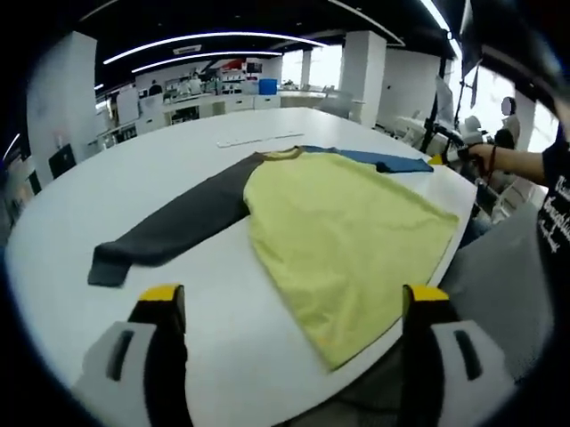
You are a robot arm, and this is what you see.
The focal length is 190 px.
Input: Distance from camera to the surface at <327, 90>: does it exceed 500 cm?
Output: no
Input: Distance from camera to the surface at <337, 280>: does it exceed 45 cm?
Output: no
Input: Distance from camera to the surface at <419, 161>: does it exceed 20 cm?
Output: yes
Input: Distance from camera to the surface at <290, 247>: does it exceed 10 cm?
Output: yes
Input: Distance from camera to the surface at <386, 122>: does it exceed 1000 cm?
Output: no
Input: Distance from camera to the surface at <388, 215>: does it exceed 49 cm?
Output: no
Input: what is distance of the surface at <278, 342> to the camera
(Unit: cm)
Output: 14.2 cm
